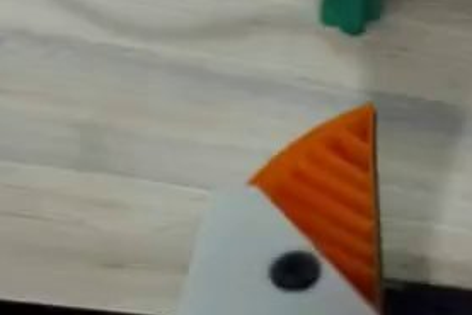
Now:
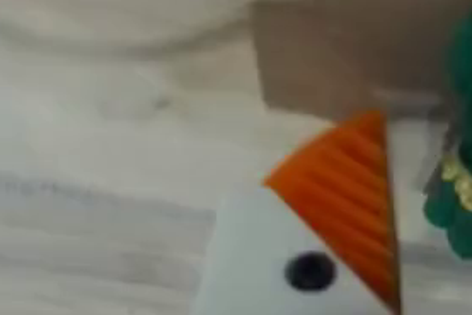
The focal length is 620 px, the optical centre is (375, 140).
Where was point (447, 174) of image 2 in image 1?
out of view
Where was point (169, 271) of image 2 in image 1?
[122, 140]
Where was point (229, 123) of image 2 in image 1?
out of view
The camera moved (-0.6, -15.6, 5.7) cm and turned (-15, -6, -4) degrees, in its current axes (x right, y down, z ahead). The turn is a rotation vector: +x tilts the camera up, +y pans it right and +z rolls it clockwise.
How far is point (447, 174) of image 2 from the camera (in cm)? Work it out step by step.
Same point in image 1: out of view, so can't triangulate
Depth by eye ≈ 19.8 cm
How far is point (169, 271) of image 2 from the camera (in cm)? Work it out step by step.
Same point in image 1: (122, 140)
Lens distortion: small
Without the rotation = (122, 140) rotated by (15, 6, 4) degrees = (193, -39)
Shift in y = -39 - 271 = -310 px
Pixels from centre = -39 - 140 = -179 px
Depth = (focal length · move down - pixels from centre · move ahead) / shift = (620 · (-15.6) - (-179) · 5.7) / (-310) = (-9672 - (-1020.3)) / (-310) = -8651.7 / (-310) = 27.9 cm
